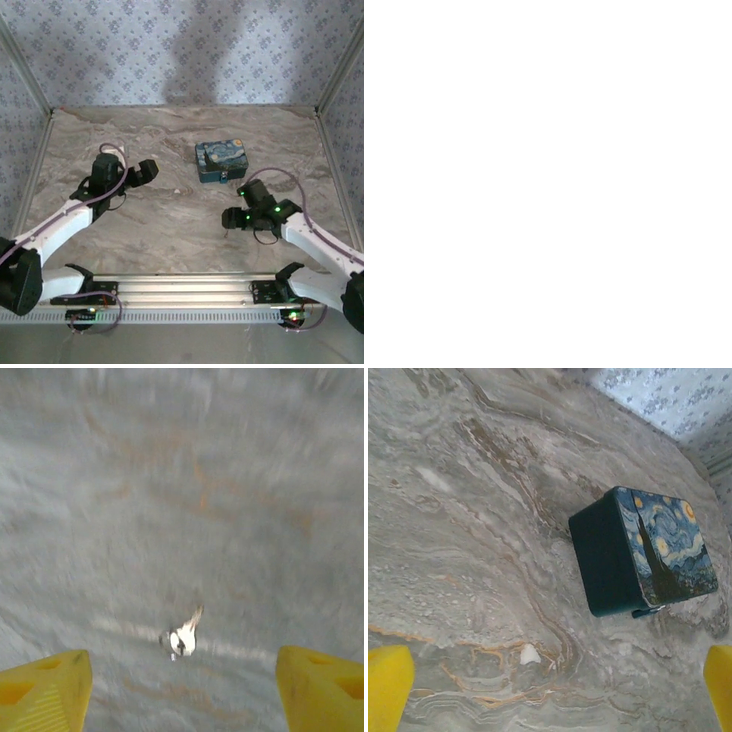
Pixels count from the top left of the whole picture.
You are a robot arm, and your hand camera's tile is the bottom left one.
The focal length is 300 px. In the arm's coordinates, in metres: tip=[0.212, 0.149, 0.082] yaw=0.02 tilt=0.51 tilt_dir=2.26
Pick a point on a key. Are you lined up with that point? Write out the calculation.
Key: pixel (180, 639)
Going straight down, the gripper lands at: (224, 611)
Offset right in the image ≈ -0.025 m
Offset up in the image ≈ -0.017 m
Image right, in the arm's axes = (cos(yaw), sin(yaw)) = (cos(0.02), sin(0.02)) = (1.000, 0.020)
Image up, in the arm's axes = (-sin(yaw), cos(yaw)) = (-0.020, 1.000)
Move = offset right · image right + offset up · image up = -0.025 · (1.000, 0.020) + (-0.017) · (-0.020, 1.000) = (-0.025, -0.018) m
New position = tip + move = (0.212, 0.149) + (-0.025, -0.018) = (0.187, 0.131) m
Length of the move = √((-0.025)² + (-0.018)²) = 0.031 m
Lined up (within 0.02 m)? 0.031 ≥ 0.02, so no
